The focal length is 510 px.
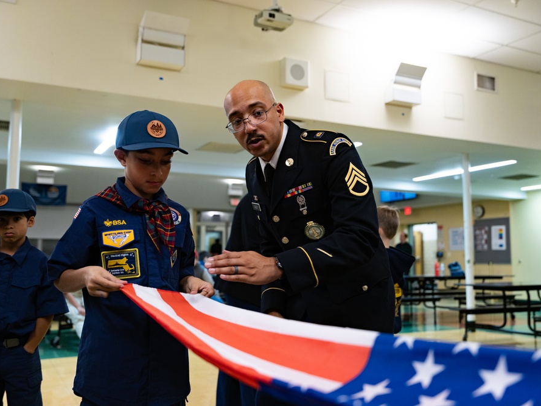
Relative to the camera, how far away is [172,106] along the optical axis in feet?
20.4

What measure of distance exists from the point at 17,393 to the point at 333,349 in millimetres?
2114

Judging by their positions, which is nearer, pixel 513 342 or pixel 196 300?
pixel 196 300

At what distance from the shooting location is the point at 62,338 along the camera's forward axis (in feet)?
24.9

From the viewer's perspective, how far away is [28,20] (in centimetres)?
524

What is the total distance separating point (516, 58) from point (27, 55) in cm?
730

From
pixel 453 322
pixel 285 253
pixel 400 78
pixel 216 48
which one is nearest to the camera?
pixel 285 253

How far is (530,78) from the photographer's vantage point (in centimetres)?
904

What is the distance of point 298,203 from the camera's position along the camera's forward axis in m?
1.74

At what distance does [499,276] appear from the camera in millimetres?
13682

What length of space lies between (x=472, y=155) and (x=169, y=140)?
353 inches

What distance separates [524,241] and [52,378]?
1345 centimetres

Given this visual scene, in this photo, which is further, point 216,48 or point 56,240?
point 56,240

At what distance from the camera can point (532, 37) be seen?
298 inches

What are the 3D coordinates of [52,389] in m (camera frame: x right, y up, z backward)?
(-1.93, -1.65, -4.49)

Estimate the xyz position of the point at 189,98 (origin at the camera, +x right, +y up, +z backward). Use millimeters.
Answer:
(-960, 1242, -6057)

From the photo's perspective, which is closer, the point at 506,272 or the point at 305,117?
the point at 305,117

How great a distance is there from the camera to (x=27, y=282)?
8.93 feet

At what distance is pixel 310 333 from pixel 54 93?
539 cm

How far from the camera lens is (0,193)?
110 inches

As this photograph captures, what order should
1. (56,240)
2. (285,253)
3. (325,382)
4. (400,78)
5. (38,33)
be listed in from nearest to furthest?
(325,382) → (285,253) → (38,33) → (400,78) → (56,240)

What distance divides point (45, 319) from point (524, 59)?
27.6 feet

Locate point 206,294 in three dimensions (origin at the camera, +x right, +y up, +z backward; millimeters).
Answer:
(-212, -304, -1692)
